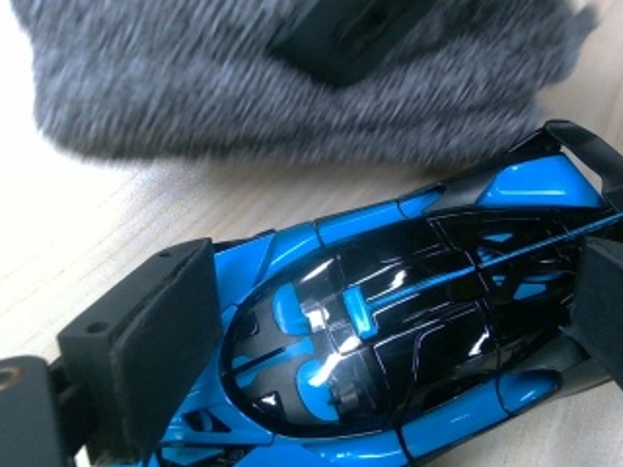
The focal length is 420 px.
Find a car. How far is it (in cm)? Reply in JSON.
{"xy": [396, 345], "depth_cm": 8.8}
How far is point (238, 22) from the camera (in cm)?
9.8
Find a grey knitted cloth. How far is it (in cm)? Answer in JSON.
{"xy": [164, 84], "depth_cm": 10.0}
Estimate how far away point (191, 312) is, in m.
0.077
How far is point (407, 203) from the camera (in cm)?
11.8
